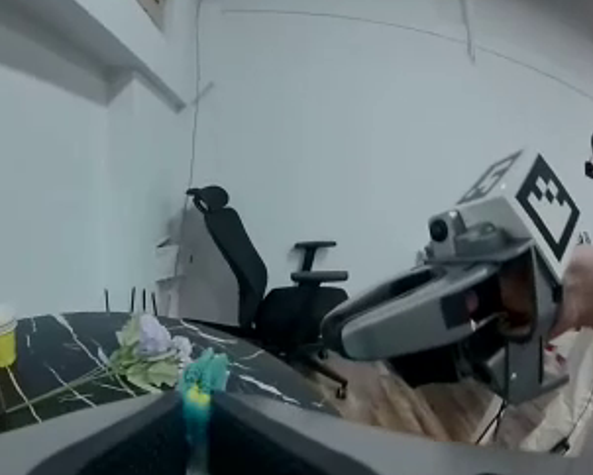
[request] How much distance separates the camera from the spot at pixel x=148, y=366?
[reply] 41.5 cm
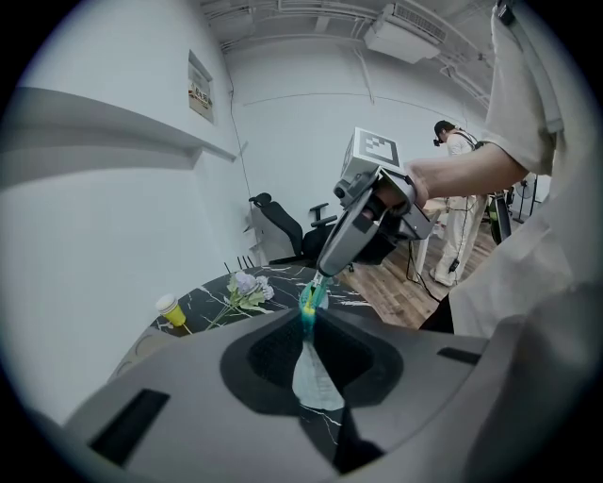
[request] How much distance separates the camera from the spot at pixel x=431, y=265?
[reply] 149.3 cm
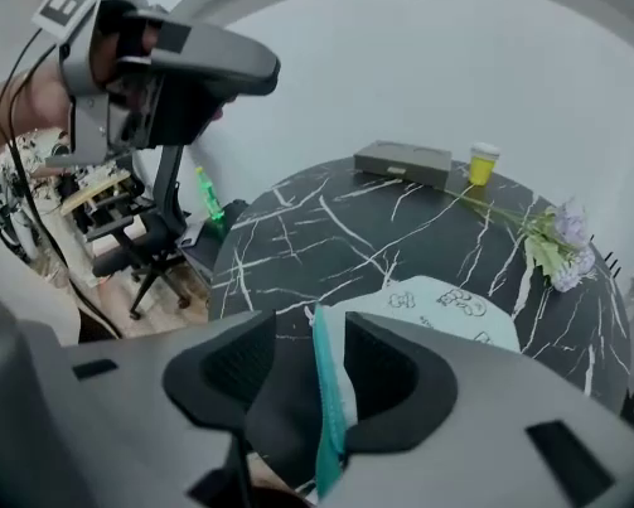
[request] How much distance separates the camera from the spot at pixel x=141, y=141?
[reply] 11.4 cm
